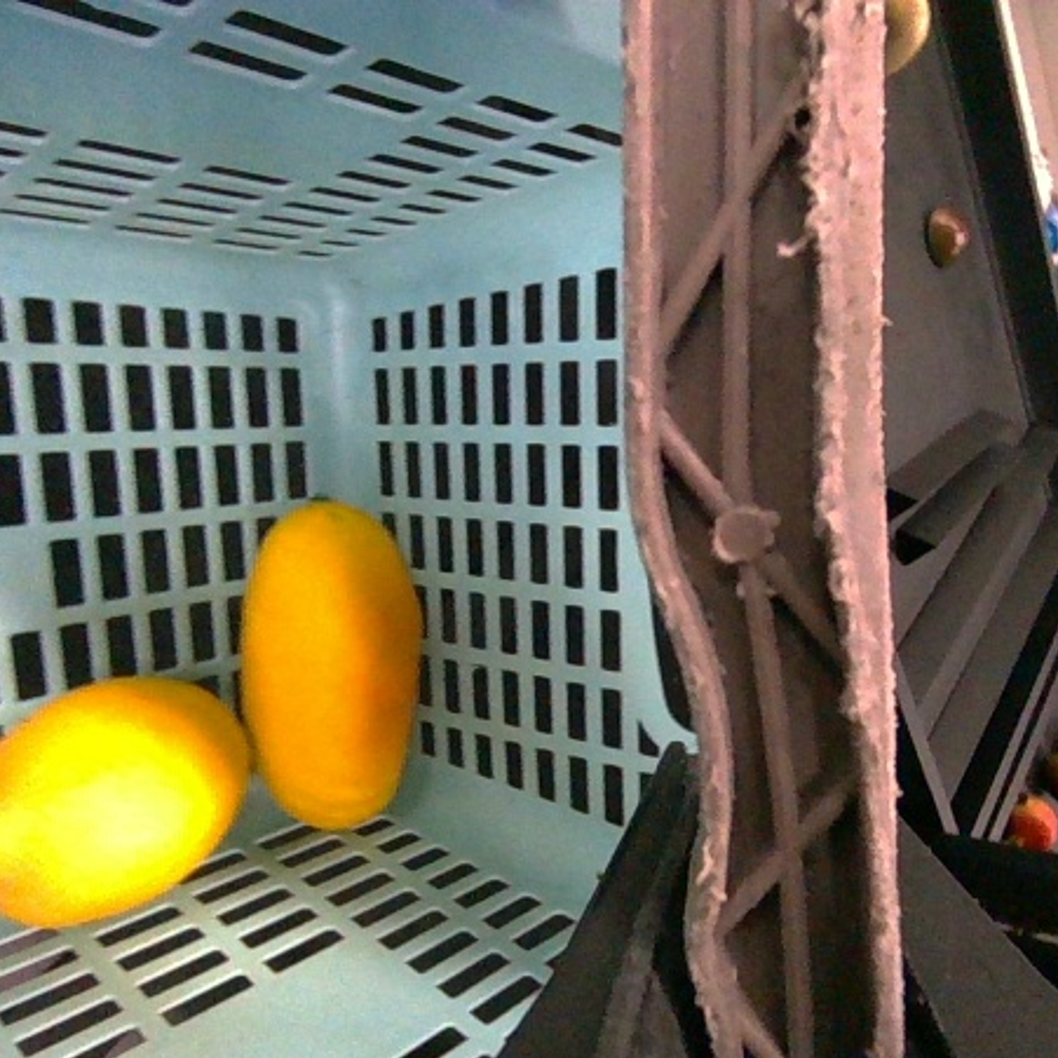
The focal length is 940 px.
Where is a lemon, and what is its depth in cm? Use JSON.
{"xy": [102, 801], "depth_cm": 26.6}
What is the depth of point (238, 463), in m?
0.334
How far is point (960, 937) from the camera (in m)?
0.071
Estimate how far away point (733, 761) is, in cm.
7.0
